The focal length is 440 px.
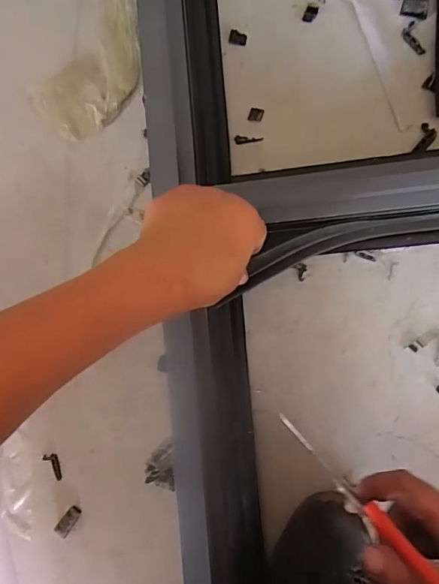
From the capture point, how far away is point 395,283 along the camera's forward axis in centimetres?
41.1

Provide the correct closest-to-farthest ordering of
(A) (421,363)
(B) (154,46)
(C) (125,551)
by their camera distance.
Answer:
1. (B) (154,46)
2. (A) (421,363)
3. (C) (125,551)

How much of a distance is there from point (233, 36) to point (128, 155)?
0.510 ft

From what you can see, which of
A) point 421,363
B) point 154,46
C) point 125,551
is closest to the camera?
point 154,46

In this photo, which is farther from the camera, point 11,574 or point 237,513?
point 11,574

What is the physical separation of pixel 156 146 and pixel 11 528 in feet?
1.410

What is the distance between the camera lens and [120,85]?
0.450 m

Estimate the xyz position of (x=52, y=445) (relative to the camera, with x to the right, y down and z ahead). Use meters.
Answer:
(-0.179, 0.164, 0.471)

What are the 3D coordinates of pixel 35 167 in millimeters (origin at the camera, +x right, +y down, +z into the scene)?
(-198, -135, 475)

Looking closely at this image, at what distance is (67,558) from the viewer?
1.537 feet

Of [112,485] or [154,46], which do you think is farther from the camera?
[112,485]

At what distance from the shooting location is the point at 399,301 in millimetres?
412

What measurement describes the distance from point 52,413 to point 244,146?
341mm

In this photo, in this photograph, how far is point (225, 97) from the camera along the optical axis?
0.434 metres

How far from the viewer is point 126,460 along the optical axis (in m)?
0.454

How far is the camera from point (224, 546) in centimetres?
37.0

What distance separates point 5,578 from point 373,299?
1.606 feet

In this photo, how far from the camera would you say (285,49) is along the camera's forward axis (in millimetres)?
430

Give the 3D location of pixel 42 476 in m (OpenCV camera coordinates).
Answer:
(-0.189, 0.197, 0.471)

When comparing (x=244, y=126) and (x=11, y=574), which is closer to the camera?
(x=244, y=126)

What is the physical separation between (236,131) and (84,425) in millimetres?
341

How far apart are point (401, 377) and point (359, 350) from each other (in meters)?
0.044

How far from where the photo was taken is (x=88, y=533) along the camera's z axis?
0.463 metres
